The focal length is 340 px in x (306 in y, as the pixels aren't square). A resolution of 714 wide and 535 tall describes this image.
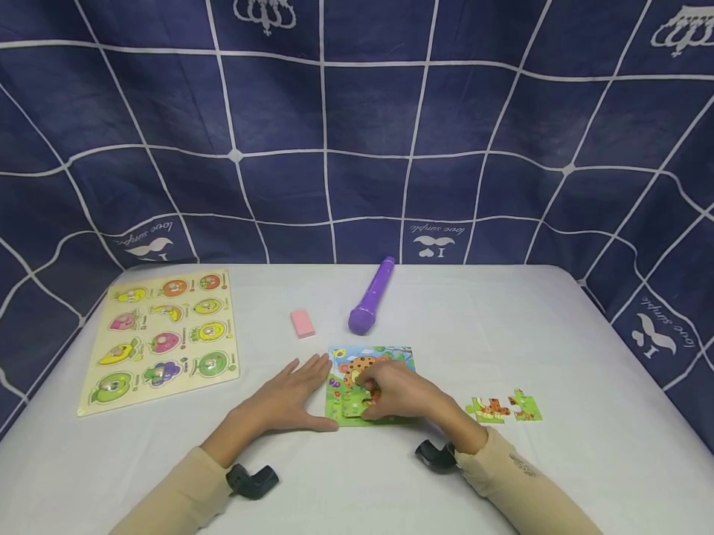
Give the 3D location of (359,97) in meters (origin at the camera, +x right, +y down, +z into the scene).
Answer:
(0.005, -0.290, 0.523)

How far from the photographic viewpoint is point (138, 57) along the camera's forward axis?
0.458 metres

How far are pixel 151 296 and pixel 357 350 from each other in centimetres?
42.5

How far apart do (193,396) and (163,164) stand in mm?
433

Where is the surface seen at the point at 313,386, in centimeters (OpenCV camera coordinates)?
(-6.6, 20.2, 52.6)

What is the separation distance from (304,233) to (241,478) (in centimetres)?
47.3

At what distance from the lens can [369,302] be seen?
0.651 metres

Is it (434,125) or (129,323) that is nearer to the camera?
(434,125)

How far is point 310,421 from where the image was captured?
48.6cm

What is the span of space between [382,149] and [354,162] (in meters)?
0.059

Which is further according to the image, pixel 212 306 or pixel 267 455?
pixel 212 306

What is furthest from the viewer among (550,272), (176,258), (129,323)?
(550,272)

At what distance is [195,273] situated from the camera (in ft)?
2.447

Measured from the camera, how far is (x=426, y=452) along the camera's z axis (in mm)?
448

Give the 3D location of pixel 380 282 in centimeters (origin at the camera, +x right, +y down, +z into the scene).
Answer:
(4.9, 3.3, 70.5)

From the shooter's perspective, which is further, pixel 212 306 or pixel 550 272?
pixel 550 272

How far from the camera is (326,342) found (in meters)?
0.617

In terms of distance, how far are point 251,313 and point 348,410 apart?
0.278 m

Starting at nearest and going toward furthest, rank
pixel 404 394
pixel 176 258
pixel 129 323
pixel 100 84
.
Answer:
pixel 404 394 < pixel 100 84 < pixel 129 323 < pixel 176 258

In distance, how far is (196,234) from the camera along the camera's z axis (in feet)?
2.445

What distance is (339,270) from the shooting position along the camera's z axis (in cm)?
82.5

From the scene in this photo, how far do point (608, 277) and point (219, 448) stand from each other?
31.62 inches

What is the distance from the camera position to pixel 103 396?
0.523 m
